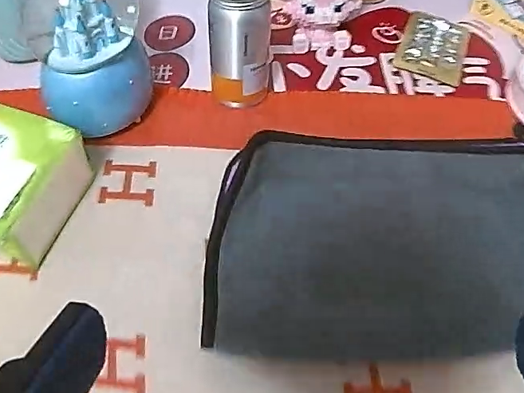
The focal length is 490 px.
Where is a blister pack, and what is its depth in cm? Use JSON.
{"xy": [437, 49], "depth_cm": 51.4}
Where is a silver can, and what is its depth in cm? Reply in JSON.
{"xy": [239, 41], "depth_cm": 38.6}
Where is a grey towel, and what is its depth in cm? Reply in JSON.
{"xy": [397, 252], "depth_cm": 35.1}
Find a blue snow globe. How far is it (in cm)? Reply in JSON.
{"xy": [94, 60], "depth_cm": 35.6}
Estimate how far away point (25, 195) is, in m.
0.29
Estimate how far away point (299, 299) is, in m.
0.32
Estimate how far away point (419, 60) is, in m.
0.50
